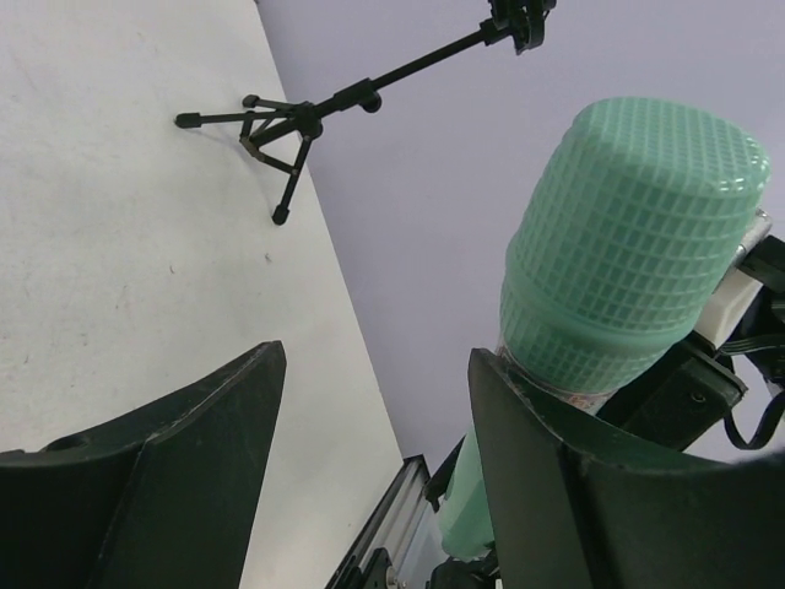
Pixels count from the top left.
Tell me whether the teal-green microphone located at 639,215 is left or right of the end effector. Right.
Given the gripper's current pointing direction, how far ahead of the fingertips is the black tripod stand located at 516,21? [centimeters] Approx. 28.1 cm.
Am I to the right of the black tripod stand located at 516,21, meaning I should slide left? No.
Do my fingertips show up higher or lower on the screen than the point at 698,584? Higher.
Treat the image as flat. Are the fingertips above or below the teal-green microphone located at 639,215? Below.
